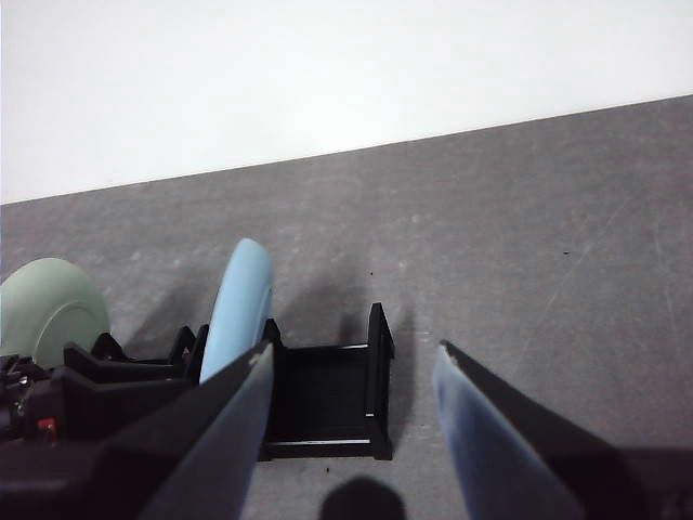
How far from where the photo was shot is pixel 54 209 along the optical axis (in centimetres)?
90.4

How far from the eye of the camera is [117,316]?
0.660 meters

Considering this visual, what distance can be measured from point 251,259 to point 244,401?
31.1 centimetres

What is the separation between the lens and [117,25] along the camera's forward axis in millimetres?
716

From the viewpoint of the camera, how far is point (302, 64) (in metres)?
0.739

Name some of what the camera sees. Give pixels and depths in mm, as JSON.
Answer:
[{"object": "green plate", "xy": [49, 309], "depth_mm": 442}, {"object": "blue plate", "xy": [240, 304], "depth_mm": 363}]

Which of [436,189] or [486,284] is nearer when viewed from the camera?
[486,284]

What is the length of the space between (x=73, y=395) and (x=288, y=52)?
592mm

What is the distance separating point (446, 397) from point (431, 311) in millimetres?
451

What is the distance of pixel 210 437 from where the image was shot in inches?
3.12

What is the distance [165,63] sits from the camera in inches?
29.61

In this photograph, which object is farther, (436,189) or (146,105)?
(146,105)

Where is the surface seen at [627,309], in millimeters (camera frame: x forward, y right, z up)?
(494, 274, -51)

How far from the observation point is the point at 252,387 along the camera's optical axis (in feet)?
0.318

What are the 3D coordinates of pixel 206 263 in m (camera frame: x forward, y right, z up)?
(0.697, -0.213, -0.008)

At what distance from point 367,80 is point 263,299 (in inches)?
18.60

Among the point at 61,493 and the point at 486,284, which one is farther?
the point at 486,284

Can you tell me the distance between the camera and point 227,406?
8.4 cm
